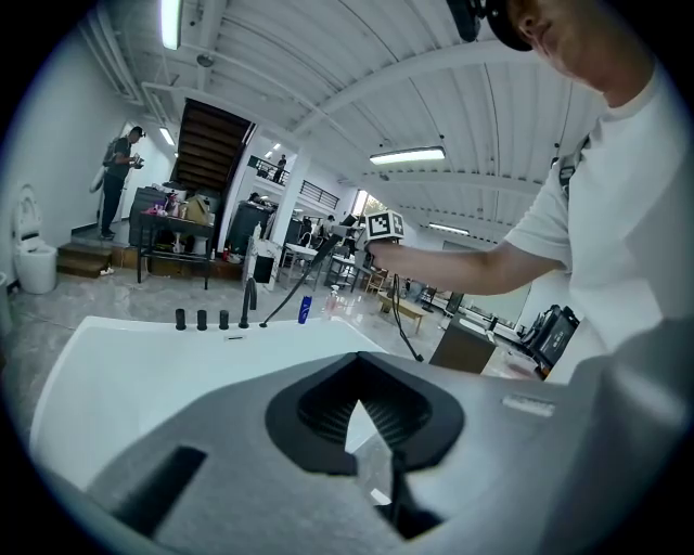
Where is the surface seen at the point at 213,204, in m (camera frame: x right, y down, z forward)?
(-2.739, -1.406, 2.527)

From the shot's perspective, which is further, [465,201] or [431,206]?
[431,206]

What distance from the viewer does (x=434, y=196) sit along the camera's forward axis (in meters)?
3.470

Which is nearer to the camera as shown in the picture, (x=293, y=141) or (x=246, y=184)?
(x=293, y=141)

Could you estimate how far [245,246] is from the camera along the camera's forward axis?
2.607 meters

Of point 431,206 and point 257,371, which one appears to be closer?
point 257,371

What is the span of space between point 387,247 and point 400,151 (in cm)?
234.8

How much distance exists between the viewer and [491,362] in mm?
2503

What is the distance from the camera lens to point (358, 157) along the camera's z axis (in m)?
2.934

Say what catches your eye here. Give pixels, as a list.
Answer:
- hose (291, 292)

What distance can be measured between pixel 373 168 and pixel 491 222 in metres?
3.205

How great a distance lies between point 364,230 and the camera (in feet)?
1.322

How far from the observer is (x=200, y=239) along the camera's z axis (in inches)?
81.01

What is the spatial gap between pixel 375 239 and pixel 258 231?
8.637 feet

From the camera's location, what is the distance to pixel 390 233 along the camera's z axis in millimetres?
370

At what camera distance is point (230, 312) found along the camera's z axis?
1.640m

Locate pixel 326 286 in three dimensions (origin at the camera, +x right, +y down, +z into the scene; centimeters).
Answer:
(-60.7, 28.4, 399.9)

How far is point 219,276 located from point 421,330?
3925 mm
